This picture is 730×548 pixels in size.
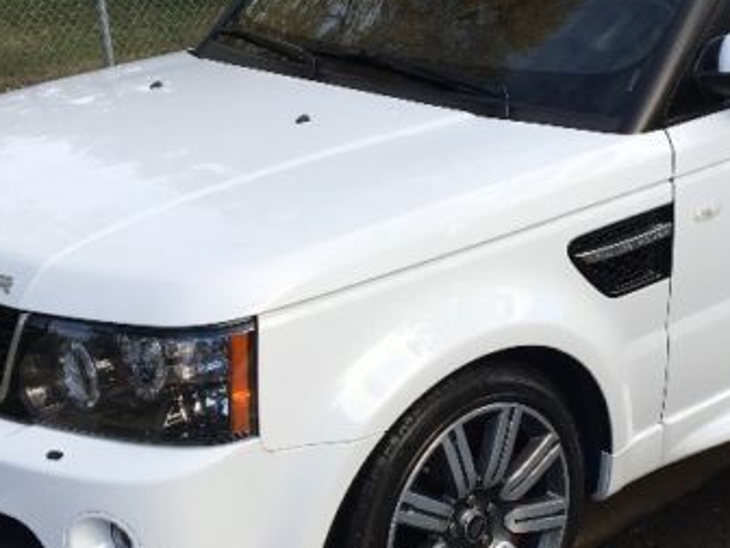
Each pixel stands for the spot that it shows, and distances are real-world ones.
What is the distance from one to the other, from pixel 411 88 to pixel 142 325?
1243mm

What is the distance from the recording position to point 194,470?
301cm

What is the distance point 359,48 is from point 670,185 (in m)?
0.98

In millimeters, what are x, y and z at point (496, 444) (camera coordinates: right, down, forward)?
(290, 377, 3521)

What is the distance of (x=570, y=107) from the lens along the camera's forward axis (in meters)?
3.78

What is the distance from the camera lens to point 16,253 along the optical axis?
321 cm

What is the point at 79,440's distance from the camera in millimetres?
3102

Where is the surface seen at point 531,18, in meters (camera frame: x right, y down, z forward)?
(0.42, -0.64, 4.04)

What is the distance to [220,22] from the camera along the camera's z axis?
16.0 ft

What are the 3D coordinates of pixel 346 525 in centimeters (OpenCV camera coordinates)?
(-4, 51, 328)

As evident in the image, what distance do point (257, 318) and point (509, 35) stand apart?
4.40ft

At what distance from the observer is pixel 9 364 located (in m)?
3.17

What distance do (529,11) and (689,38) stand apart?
1.46 feet

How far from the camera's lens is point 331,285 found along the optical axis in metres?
3.11

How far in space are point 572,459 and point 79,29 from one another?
1022 cm

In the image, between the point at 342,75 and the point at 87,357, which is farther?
the point at 342,75

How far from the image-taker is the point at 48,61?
11939mm

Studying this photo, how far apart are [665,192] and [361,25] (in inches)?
41.8

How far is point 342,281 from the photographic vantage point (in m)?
3.12

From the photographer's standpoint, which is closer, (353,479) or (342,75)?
(353,479)
